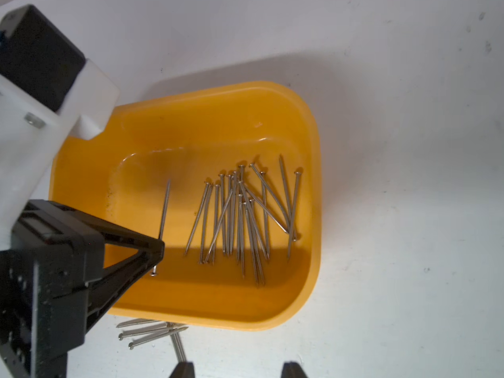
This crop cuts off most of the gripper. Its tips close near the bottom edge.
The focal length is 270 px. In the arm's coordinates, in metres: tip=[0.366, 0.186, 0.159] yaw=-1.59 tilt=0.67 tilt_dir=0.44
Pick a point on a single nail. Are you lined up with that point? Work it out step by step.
Single nail: at (165, 211)
Going straight down, the gripper lands at: (279, 324)
Gap right in the image ~ -0.130 m
Gap up in the image ~ 0.084 m
Image right, in the arm's axes = (cos(yaw), sin(yaw)) = (cos(-1.59), sin(-1.59)) = (-0.019, -1.000)
Image up, in the arm's axes = (-sin(yaw), cos(yaw)) = (1.000, -0.019)
Move = gap right * image right + gap up * image up = -0.130 * (-0.019, -1.000) + 0.084 * (1.000, -0.019) = (0.086, 0.128) m
Target = tip + move = (0.366, 0.186) + (0.086, 0.128) = (0.452, 0.314) m
Distance to move = sqrt(0.086**2 + 0.128**2) = 0.154 m
Lined up (within 0.02 m)? 0.154 >= 0.02, so no
